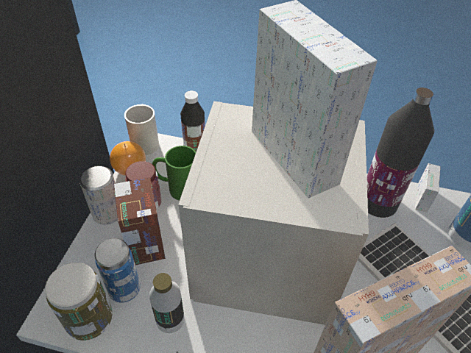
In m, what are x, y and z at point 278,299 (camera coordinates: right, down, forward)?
(0.076, 0.217, 0.761)

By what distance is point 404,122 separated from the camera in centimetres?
79.6

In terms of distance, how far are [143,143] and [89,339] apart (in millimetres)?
471

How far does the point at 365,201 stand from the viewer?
62.5 centimetres

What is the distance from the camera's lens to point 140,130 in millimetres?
1025

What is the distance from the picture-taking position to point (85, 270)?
0.716m

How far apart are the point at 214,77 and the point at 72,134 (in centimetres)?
178.2

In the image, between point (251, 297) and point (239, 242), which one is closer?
point (239, 242)

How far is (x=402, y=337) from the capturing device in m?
0.582

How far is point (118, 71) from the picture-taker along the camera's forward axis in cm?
276.1

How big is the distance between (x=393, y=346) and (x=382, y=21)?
3.150 metres

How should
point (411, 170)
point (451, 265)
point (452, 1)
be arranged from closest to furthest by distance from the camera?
point (451, 265)
point (411, 170)
point (452, 1)

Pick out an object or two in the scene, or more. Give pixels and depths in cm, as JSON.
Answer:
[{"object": "bottle", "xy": [192, 120], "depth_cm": 99.2}]

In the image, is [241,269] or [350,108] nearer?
[350,108]

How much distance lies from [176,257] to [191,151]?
0.231 meters

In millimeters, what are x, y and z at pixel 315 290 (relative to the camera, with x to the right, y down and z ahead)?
(132, 187, 714)

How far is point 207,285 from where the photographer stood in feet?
2.523

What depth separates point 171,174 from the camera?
935mm
